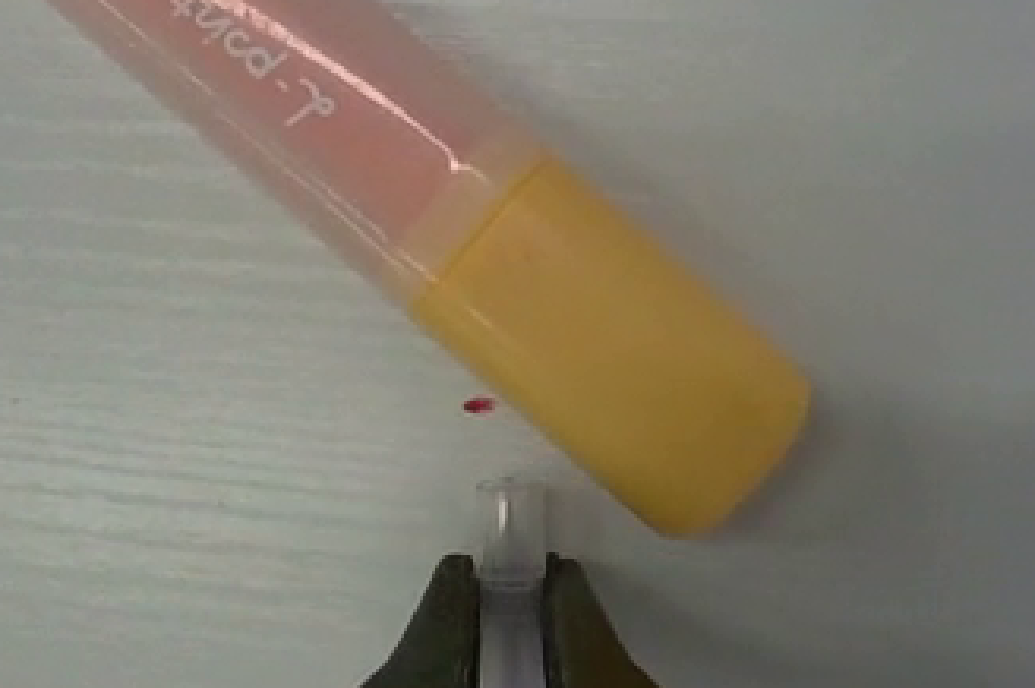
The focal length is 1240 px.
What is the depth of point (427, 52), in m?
0.136
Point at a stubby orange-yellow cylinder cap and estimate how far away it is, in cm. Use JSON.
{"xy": [613, 348], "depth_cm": 12.9}
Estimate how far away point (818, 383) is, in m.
0.145
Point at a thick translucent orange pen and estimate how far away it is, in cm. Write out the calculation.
Location: (203, 17)
Edge pixels: (280, 197), (420, 38)
Apparent size = √((420 - 280)² + (197 - 38)²) = 212 px
Real size ≈ 2.3 cm
Distance = focal length × real size / apparent size = 1240 × 2.3 / 212 = 13.5 cm
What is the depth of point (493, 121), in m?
0.132
